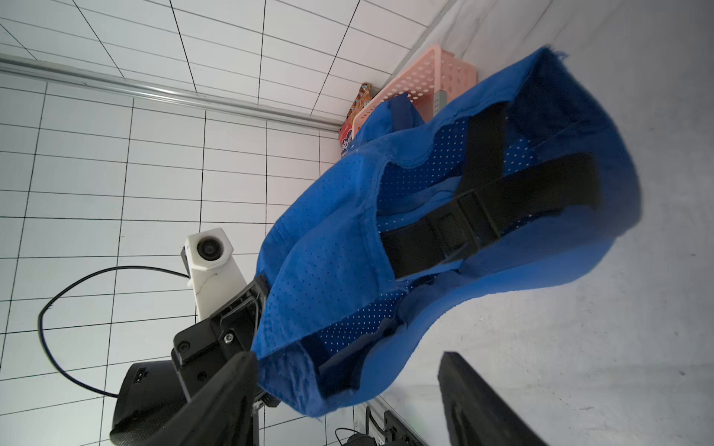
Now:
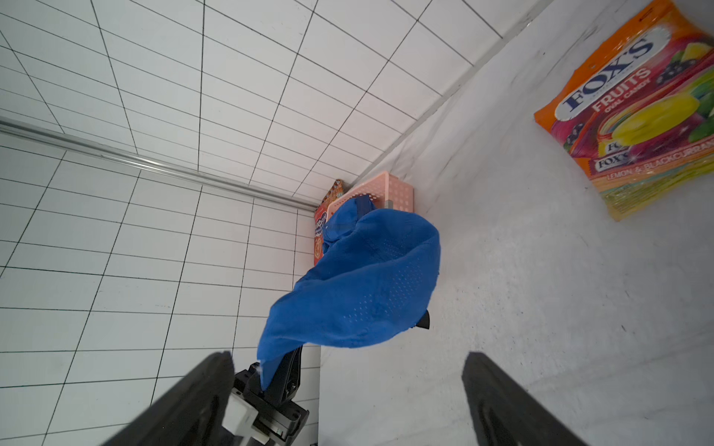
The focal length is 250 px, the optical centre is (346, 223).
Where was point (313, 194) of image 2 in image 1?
[335, 109]
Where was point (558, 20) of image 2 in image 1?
out of view
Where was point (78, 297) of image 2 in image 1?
[103, 243]
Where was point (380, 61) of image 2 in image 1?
out of view
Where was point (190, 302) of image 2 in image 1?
hidden
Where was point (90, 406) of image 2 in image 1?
[140, 341]
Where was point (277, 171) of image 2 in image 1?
[287, 81]
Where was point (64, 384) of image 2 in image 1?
[111, 323]
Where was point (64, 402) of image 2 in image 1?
[116, 339]
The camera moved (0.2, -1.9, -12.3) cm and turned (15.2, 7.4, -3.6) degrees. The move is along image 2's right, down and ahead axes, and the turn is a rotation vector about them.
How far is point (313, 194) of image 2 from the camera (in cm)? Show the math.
Match in image 1: (335, 109)
Lens distortion: small, but non-square pixels can throw off triangulation
Depth: about 94.9 cm
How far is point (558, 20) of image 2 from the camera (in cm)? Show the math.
Match in image 1: out of view, so can't triangulate
Depth: about 34.9 cm
